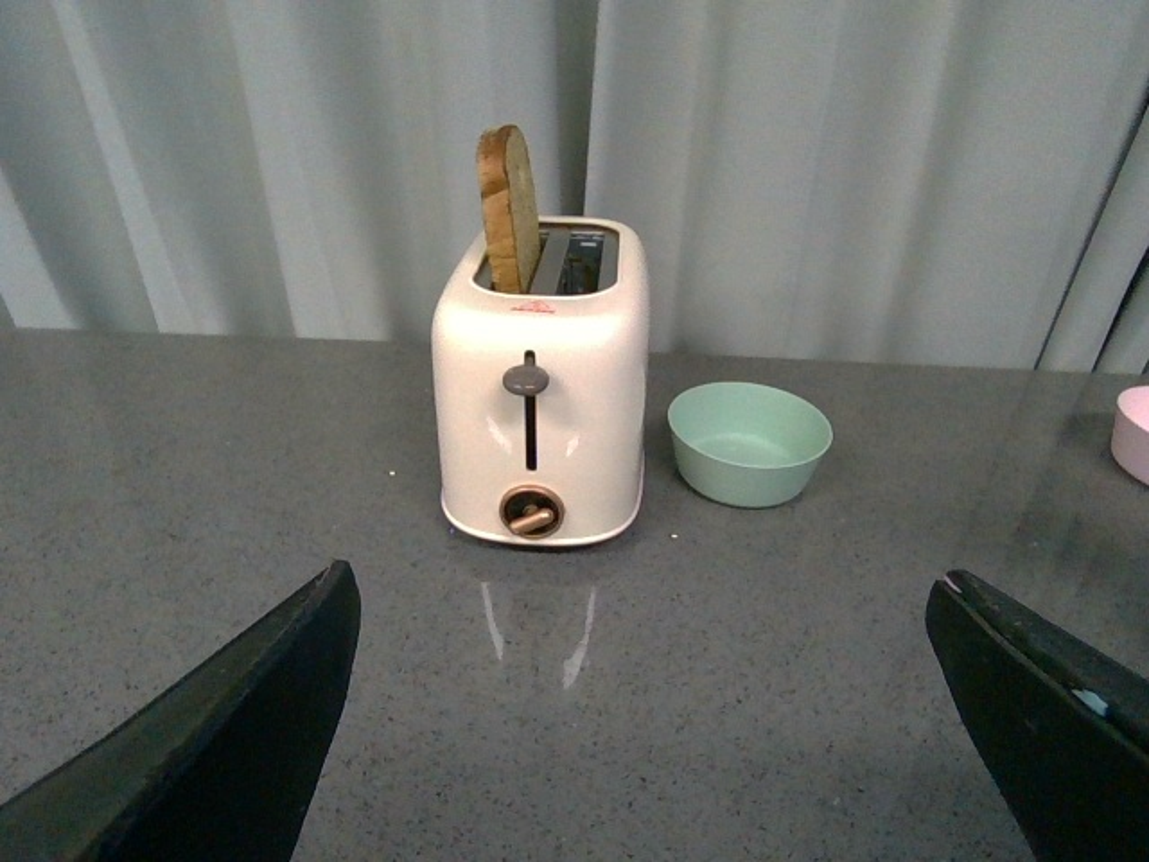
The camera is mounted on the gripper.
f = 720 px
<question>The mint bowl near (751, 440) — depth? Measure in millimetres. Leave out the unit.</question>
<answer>583</answer>
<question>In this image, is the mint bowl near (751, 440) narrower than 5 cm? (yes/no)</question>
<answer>No.</answer>
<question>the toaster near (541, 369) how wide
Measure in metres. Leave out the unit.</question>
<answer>0.121</answer>
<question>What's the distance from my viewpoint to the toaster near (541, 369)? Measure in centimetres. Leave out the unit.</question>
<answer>37.8</answer>
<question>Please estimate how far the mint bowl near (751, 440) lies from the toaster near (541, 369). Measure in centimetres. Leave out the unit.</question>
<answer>26.4</answer>
